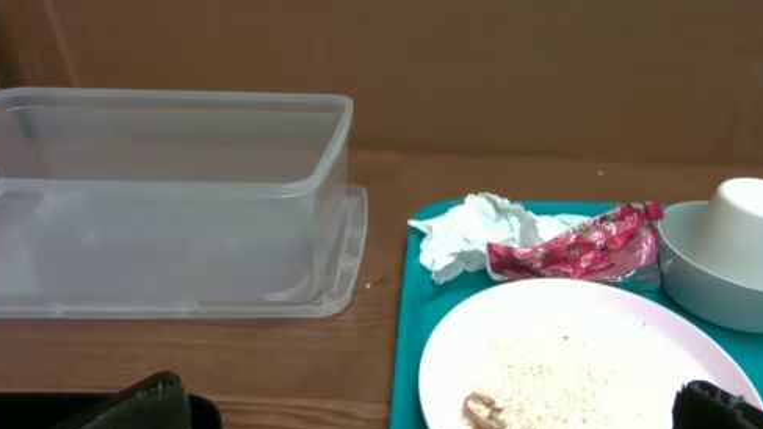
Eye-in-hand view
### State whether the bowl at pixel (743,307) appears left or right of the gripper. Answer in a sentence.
Measured against the claw, the bowl at pixel (743,307) lies right.

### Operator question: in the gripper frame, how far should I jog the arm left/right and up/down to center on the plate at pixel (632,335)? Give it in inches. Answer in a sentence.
To line the gripper up with the plate at pixel (632,335) in its own frame, it should move 5 in to the right and 6 in down.

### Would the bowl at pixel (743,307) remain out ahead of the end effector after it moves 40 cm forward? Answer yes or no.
no

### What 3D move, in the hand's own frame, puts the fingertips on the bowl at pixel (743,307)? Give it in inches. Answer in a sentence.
The TCP reaches the bowl at pixel (743,307) after a tool-frame translation of 8 in to the right, 5 in down and 8 in forward.

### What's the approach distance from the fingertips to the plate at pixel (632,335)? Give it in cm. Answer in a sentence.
The remaining forward travel before the fingers are even with the plate at pixel (632,335) is 19 cm.

